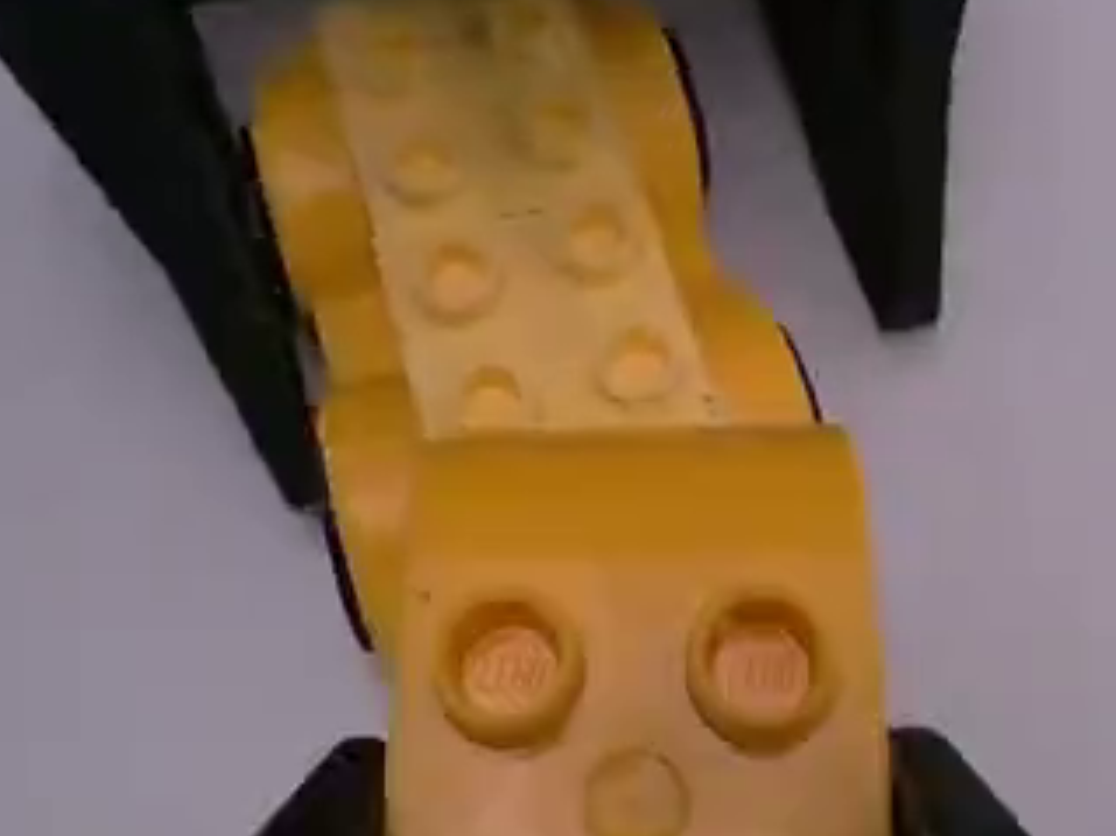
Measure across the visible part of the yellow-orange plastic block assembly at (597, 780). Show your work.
Physical size ≈ 3.2 cm
Endpoints: (390, 780), (886, 780)
Size in pixels = 886 - 390 = 496 px
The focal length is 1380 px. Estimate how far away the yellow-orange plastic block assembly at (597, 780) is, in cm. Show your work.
Depth = focal length * physical size / size in pixels = 1380 * 3.2 / 496 = 8.9 cm
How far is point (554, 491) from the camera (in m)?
0.099
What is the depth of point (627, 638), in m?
0.093
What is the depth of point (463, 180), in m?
0.160
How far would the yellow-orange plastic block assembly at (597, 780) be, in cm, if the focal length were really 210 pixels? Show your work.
Depth = focal length * physical size / size in pixels = 210 * 3.2 / 496 = 1.4 cm
